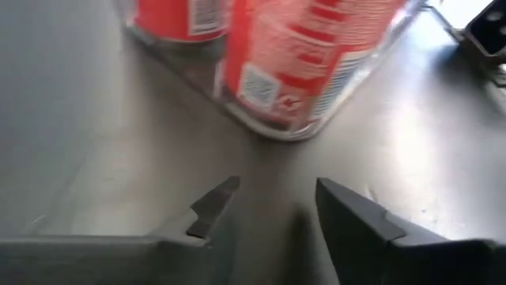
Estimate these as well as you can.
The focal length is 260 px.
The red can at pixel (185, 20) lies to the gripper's left.
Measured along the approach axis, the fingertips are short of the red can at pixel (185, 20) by 5.3 centimeters.
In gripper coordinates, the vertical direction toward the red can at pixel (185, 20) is up.
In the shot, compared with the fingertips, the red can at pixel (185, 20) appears higher.
